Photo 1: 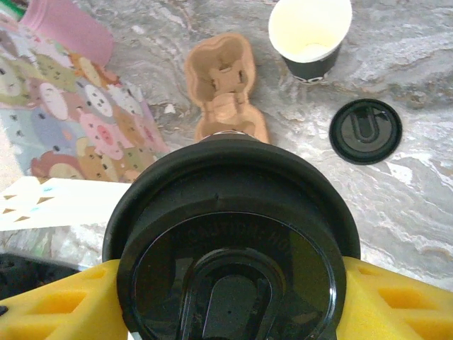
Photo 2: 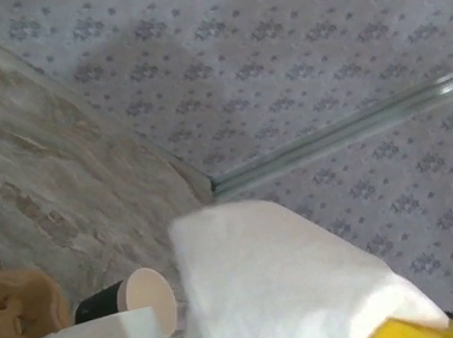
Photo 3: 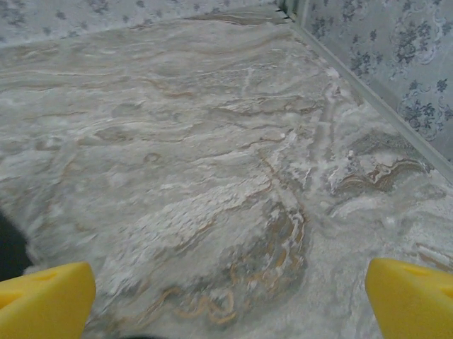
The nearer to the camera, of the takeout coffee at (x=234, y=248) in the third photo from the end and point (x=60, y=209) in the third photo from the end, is the takeout coffee at (x=234, y=248) in the third photo from the end.
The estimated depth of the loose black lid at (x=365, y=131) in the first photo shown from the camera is 35.6 centimetres.
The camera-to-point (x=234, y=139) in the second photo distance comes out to 96.1 centimetres.
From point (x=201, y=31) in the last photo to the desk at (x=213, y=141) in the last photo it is 21.8 centimetres.
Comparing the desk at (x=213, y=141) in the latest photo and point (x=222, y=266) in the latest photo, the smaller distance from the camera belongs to point (x=222, y=266) in the latest photo.
